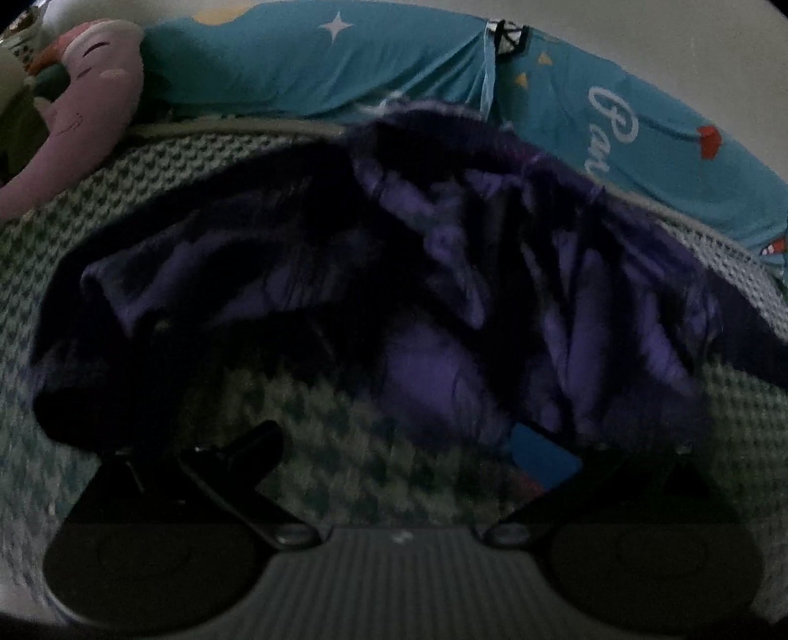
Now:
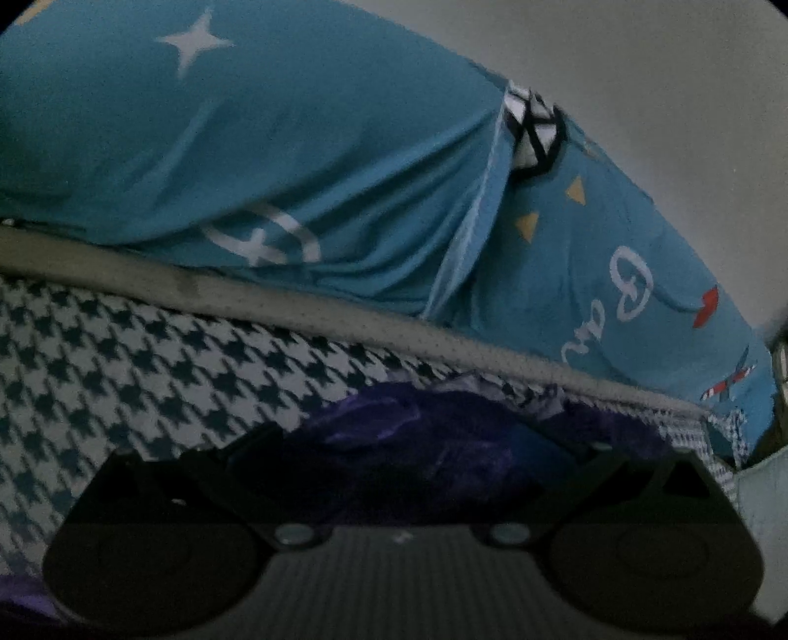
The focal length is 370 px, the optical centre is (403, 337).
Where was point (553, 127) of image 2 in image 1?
[519, 32]
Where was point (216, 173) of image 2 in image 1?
[358, 78]
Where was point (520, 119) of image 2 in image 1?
[494, 30]
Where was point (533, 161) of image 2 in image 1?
[511, 48]
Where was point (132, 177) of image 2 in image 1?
[313, 87]
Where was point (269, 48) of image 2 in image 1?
[370, 25]
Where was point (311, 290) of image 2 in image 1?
hidden
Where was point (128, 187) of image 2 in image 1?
[311, 91]
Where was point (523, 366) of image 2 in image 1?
hidden
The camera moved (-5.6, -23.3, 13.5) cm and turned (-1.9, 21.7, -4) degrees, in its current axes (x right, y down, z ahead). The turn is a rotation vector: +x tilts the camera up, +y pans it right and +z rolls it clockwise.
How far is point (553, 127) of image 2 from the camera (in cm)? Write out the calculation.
Match in image 1: (519, 32)
Lens distortion: too large to triangulate
Estimated depth ≈ 19.8 cm
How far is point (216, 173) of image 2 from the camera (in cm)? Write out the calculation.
Match in image 1: (358, 78)
Lens distortion: too large to triangulate
Estimated depth ≈ 16.7 cm
